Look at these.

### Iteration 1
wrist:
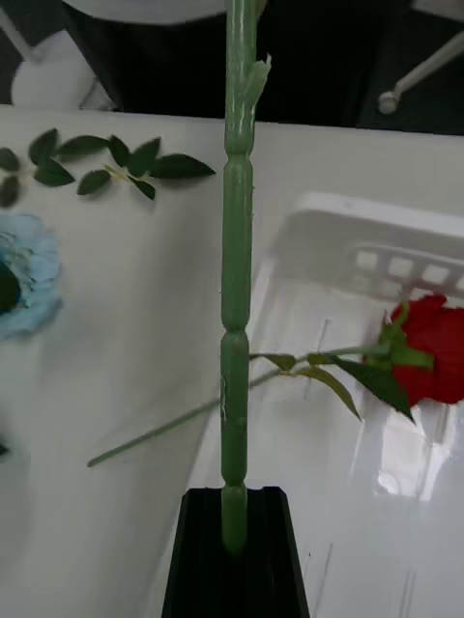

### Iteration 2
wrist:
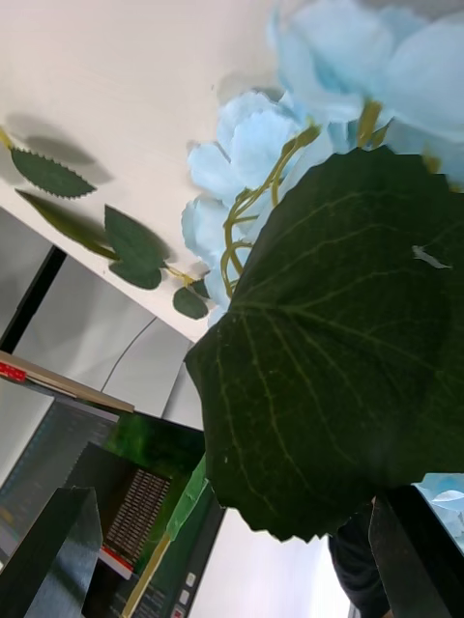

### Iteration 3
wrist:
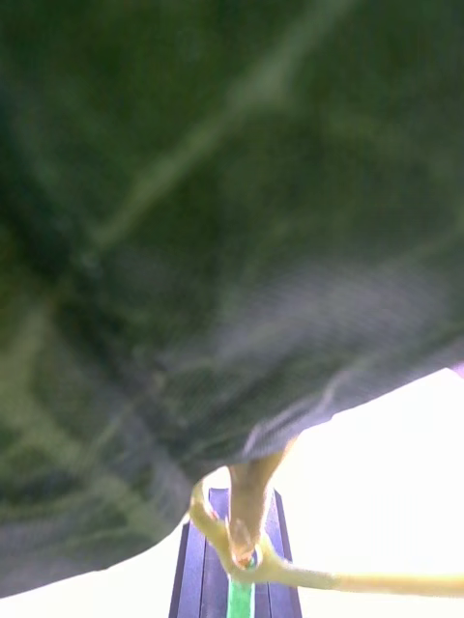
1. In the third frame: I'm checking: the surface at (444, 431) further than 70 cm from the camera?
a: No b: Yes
a
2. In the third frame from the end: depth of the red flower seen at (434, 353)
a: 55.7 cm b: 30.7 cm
b
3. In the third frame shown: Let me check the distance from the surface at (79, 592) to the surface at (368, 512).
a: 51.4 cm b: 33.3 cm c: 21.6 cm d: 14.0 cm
b
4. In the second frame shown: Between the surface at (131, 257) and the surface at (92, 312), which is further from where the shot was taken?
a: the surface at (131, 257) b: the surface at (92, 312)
b
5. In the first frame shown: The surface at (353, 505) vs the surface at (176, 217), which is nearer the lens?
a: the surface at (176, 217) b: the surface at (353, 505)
b
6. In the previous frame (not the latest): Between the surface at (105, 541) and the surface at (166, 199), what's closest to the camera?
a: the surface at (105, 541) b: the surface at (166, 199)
b
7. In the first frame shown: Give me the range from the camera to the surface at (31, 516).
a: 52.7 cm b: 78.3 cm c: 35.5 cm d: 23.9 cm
c
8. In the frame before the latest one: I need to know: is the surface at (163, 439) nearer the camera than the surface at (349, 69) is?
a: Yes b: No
b
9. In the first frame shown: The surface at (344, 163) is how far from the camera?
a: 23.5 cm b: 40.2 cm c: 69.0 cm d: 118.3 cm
b
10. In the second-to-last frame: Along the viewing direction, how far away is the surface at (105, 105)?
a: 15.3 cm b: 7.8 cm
a
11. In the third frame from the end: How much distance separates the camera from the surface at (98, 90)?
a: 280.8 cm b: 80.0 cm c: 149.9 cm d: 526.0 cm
c
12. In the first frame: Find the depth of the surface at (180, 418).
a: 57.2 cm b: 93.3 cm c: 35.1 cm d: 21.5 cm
c
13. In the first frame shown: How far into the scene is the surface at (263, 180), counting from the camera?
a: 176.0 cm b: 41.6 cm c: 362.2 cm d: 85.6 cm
b
